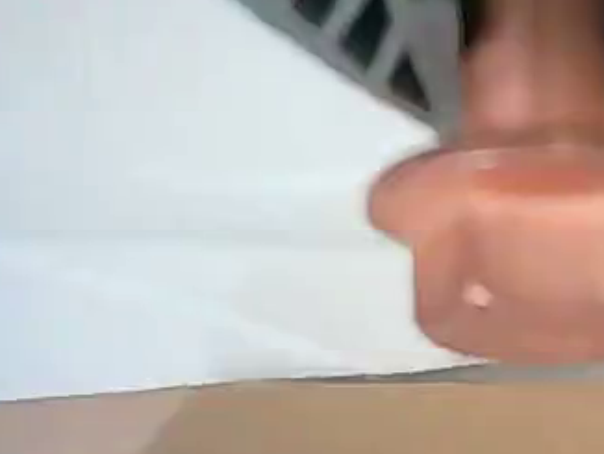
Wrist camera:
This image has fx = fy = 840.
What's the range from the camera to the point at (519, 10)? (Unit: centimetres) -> Approx. 8 cm
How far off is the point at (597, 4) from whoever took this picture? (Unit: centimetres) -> Approx. 8 cm
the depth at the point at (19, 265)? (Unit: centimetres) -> Approx. 26 cm
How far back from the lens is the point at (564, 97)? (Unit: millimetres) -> Approx. 79 mm
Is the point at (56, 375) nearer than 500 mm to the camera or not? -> Yes
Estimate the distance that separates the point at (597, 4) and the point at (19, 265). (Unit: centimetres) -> Approx. 22 cm
